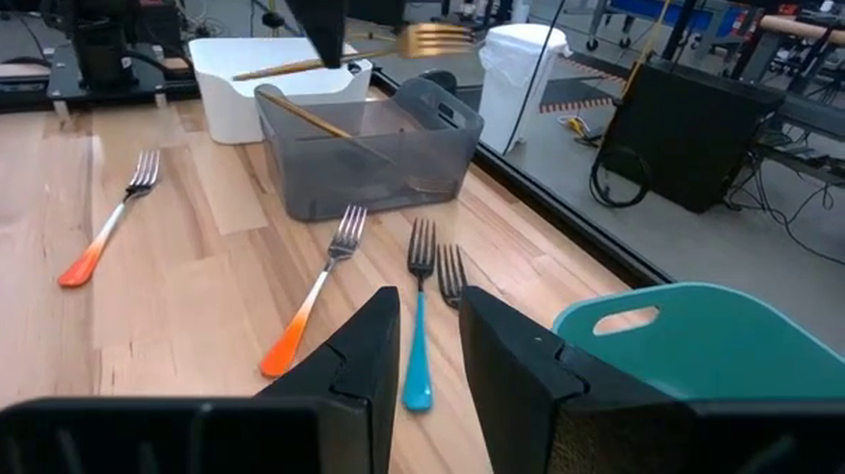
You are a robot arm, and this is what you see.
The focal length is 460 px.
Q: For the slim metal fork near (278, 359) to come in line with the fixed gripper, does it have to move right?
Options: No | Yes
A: Yes
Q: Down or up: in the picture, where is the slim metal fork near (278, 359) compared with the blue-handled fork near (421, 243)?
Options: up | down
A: down
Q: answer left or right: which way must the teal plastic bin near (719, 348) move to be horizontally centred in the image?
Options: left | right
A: left
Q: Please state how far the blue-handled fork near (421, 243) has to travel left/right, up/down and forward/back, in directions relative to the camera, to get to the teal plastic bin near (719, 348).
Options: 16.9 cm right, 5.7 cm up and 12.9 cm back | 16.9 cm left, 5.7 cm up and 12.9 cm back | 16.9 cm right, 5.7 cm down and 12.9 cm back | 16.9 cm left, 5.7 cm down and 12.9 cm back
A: 16.9 cm right, 5.7 cm down and 12.9 cm back
